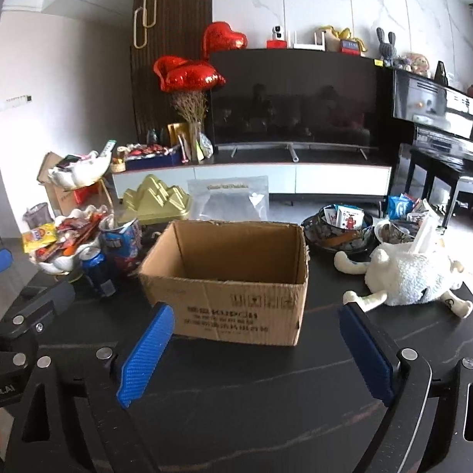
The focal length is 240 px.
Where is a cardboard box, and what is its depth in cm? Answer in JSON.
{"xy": [239, 285], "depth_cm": 29.8}
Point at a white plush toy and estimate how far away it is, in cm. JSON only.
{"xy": [400, 274], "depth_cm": 38.6}
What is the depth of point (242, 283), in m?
0.298
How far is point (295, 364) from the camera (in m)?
0.339
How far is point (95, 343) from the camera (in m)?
0.352
